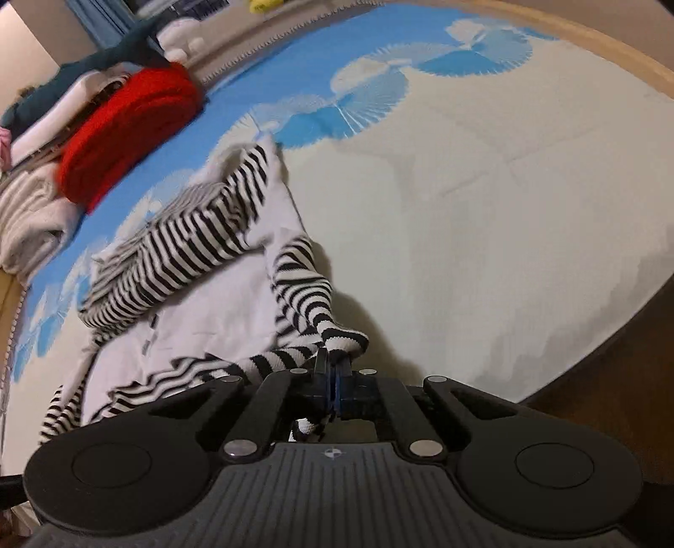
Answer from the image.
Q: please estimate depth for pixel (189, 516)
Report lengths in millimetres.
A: About 36 millimetres.
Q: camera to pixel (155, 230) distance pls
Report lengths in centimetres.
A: About 36.4 centimetres.
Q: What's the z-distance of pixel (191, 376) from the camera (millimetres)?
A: About 276 millimetres.
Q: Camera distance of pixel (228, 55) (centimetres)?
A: About 102.9 centimetres.
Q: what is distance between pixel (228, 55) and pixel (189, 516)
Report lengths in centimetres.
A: About 150.1 centimetres.
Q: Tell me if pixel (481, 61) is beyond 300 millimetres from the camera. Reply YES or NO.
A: YES.
